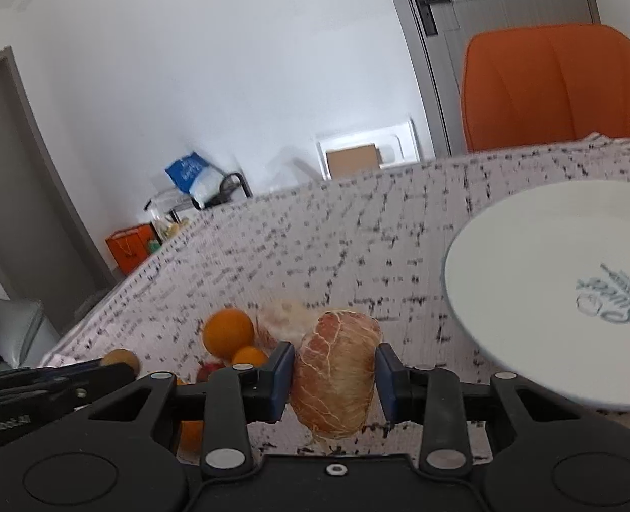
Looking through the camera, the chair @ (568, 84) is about 553 millimetres away.
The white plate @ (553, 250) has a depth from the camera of 223 millimetres.
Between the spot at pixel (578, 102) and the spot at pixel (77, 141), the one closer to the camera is the spot at pixel (578, 102).
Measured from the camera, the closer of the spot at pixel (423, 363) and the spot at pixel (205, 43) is the spot at pixel (423, 363).
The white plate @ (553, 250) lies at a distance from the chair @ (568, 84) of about 569 millimetres.
